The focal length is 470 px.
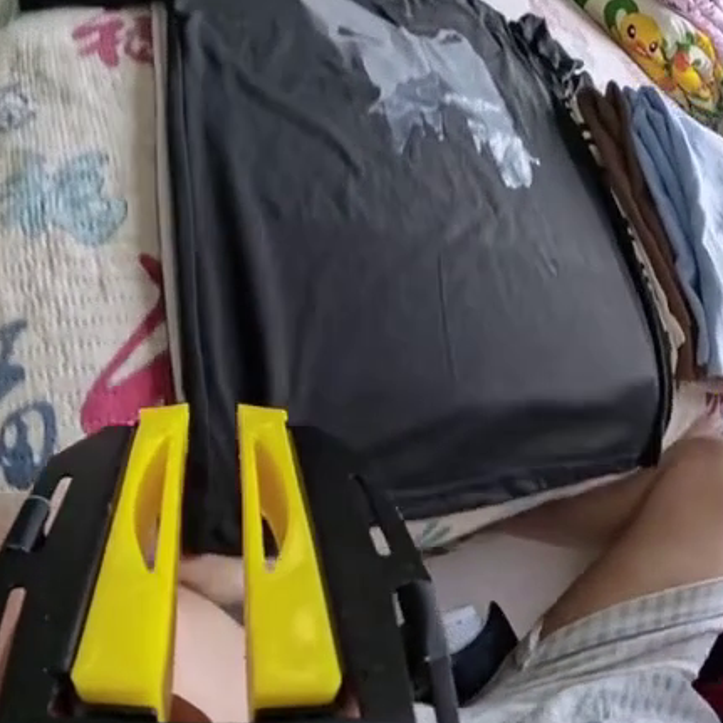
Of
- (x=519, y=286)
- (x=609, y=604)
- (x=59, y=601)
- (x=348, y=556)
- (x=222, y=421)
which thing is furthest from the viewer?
(x=609, y=604)

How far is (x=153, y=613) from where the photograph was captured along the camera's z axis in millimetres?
61

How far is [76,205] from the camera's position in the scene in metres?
0.24

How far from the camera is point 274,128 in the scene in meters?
0.31

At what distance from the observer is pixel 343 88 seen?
1.202 ft

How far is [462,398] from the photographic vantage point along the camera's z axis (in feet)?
1.01

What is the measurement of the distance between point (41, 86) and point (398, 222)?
11.29 inches

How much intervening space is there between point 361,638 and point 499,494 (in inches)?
10.50

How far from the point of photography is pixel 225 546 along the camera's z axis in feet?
0.71

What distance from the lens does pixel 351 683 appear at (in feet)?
0.20

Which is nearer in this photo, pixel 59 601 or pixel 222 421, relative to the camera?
pixel 59 601

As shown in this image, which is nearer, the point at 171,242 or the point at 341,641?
the point at 341,641

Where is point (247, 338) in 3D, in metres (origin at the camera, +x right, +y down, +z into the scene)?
(-0.062, -0.013, 0.252)

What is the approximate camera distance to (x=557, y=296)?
397 mm

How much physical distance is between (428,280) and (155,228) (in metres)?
0.18

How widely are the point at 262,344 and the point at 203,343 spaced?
0.03m

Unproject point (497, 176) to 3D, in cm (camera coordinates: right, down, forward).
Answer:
(13.0, -16.6, 41.9)

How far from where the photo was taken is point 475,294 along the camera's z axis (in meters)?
0.34

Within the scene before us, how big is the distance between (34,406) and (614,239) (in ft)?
1.86

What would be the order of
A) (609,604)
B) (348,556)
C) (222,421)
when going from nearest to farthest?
(348,556) < (222,421) < (609,604)

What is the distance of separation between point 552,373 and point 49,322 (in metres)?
0.35

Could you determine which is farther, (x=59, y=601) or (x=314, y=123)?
(x=314, y=123)

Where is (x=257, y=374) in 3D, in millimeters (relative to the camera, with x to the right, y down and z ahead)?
(-55, 7, 247)
